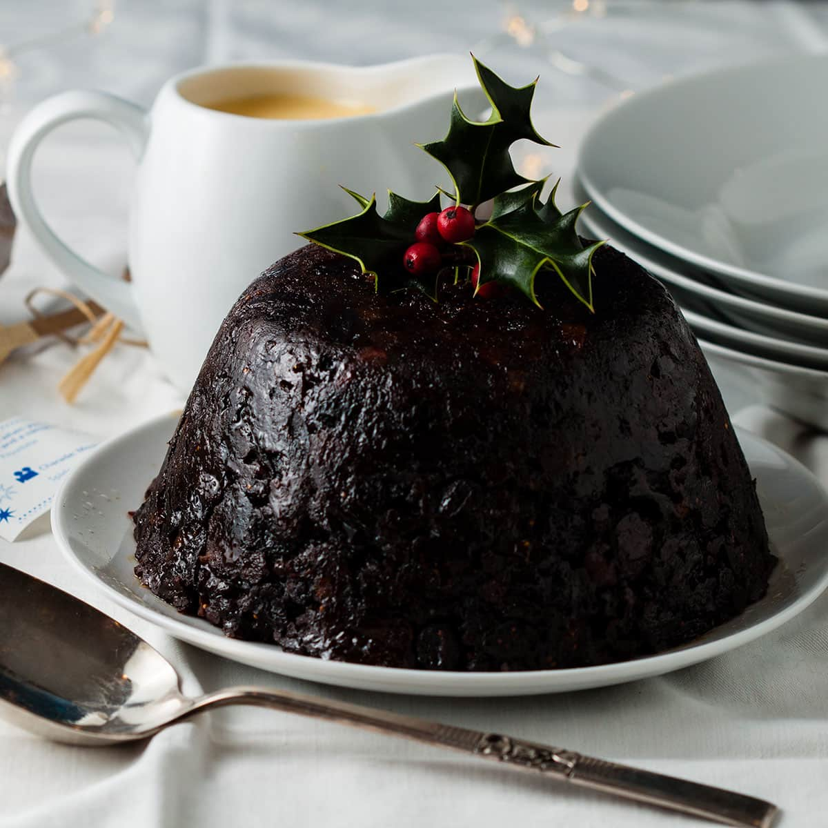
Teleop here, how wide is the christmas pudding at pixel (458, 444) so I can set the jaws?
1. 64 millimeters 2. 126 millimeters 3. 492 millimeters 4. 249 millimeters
2
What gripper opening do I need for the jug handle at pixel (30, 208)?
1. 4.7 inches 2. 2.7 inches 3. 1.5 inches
3
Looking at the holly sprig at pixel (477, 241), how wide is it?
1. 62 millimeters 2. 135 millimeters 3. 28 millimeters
1
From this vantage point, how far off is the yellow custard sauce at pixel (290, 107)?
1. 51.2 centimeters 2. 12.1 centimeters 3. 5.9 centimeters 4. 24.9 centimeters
1
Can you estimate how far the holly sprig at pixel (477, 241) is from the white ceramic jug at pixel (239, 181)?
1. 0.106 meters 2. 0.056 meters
1
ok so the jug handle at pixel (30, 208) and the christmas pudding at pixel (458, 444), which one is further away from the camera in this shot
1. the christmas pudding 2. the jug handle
2
